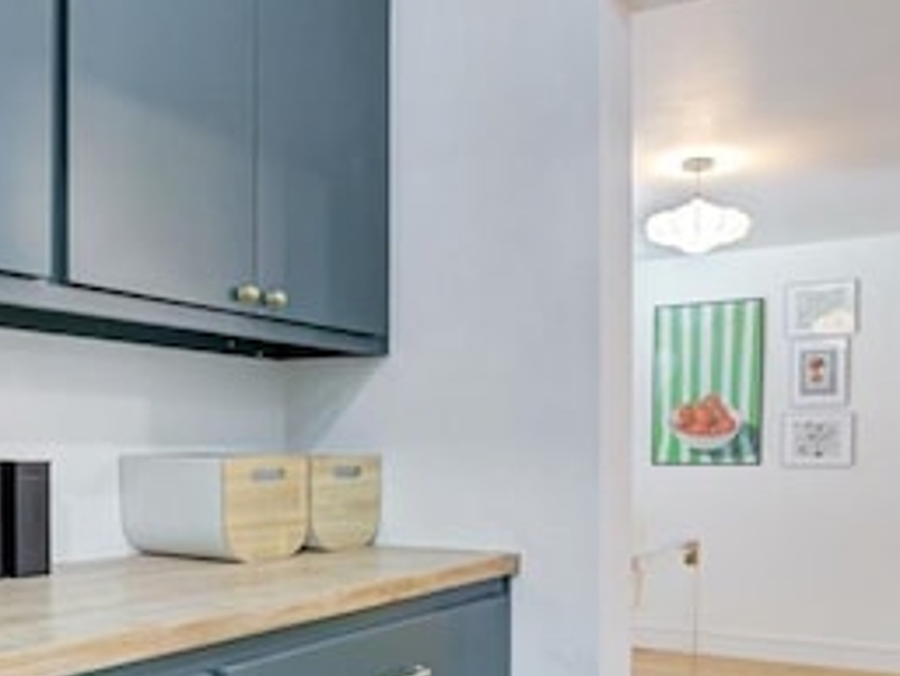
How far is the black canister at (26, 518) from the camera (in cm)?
167.3
